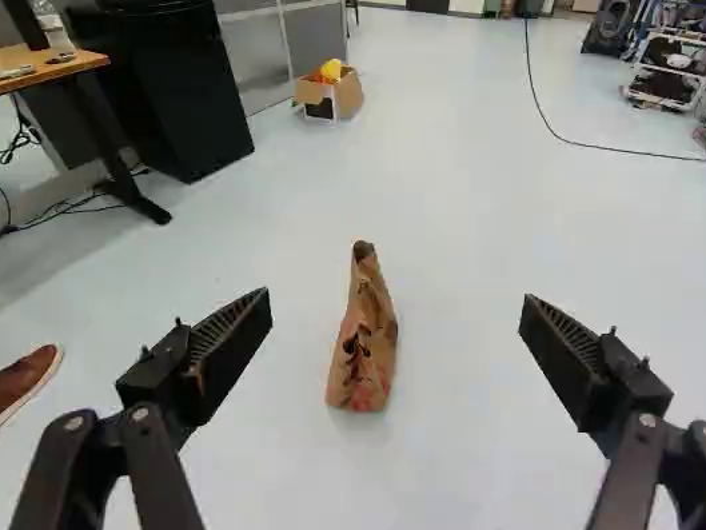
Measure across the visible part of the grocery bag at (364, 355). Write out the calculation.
Physical span ≈ 39.3 cm
Endpoints: (354, 410), (381, 269)
Span in the image = √((381 − 354)² + (410 − 269)²) = 144 px
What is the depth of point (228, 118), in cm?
173.3
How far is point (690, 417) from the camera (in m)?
0.888
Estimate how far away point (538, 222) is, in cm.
154.5
